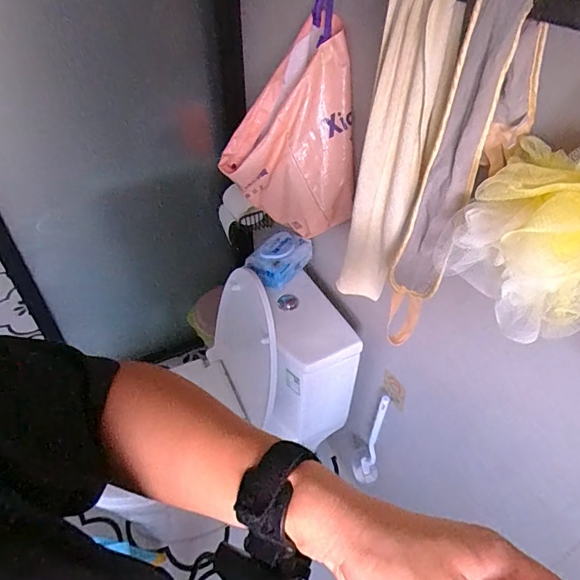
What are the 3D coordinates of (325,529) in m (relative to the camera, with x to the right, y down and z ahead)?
(0.020, 0.132, 0.245)

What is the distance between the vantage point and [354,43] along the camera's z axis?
82.2 centimetres

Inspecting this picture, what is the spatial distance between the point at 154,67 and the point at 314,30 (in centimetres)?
32.1

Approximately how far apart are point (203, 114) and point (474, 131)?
2.532 ft

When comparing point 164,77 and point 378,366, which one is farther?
point 378,366

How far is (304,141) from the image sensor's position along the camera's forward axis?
2.791 feet

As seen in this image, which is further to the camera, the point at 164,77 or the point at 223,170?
the point at 223,170

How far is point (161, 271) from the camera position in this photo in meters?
1.578

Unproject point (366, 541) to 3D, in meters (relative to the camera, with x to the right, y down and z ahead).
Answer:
(0.041, 0.133, 0.235)

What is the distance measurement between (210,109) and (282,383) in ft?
2.260

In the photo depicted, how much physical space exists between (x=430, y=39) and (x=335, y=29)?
0.403 meters

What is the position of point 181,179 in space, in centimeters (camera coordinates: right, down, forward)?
(-33.2, -33.9, 130.7)

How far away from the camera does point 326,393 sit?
1.082 meters

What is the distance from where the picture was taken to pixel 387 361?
3.431ft

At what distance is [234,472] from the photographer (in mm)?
288

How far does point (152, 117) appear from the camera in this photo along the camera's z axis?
1.019 m

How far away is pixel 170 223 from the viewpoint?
144.4 centimetres

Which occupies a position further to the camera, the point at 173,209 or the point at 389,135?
the point at 173,209

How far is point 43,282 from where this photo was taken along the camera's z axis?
1592mm

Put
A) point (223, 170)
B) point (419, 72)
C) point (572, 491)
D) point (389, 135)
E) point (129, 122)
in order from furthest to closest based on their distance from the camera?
point (129, 122)
point (223, 170)
point (572, 491)
point (389, 135)
point (419, 72)

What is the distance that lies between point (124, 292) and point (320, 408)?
92.9 centimetres

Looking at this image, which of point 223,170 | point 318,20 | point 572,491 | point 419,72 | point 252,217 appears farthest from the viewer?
point 252,217

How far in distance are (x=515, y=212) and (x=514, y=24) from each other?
170mm
